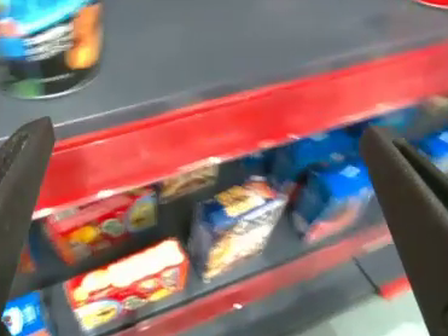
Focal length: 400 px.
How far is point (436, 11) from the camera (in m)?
0.32
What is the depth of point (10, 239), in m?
0.09
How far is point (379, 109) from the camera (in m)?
0.29
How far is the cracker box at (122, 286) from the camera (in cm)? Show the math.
Actual span ≈ 14.4 cm
Opposite edges: (72, 307), (186, 261)
Span in the image = √((186 − 72)² + (307 − 261)²) = 123 px
Distance = focal length × actual span ÷ span in the image = 400 × 14.4 ÷ 123 = 46.8 cm
